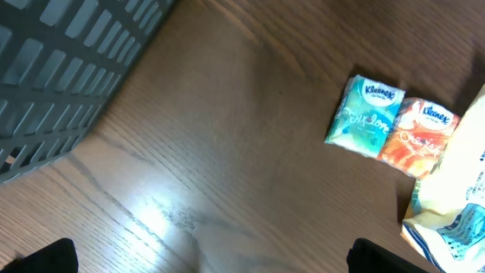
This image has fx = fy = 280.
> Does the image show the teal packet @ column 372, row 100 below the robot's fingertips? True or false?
False
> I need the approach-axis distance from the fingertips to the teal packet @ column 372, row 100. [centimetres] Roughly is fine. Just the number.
21
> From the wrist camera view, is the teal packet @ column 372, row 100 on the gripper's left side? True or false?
False
